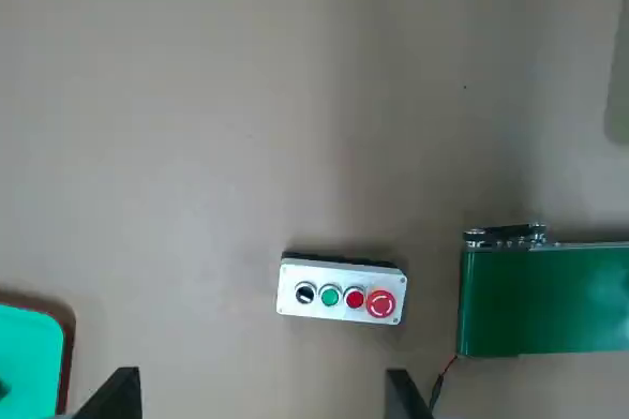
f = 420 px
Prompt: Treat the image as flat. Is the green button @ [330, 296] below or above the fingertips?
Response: Above.

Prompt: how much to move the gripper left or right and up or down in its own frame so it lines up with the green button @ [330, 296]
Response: Right 5.8 cm and down 7.2 cm.

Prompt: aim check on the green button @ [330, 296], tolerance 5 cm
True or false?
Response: False.

